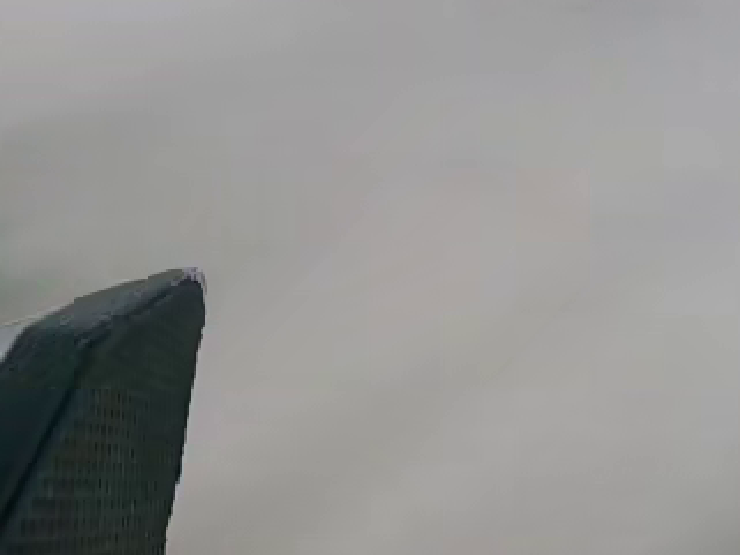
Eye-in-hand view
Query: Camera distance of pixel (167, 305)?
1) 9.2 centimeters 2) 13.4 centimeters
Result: 1
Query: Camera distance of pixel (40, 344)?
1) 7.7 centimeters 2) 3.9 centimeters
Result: 1
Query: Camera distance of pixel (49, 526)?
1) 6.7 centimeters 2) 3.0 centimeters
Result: 1
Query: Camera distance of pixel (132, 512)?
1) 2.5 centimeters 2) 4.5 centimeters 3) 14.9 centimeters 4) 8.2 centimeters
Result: 4
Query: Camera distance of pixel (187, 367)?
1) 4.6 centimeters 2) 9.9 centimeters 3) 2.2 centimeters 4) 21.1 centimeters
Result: 2
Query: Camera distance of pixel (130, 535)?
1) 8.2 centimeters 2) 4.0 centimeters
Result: 1
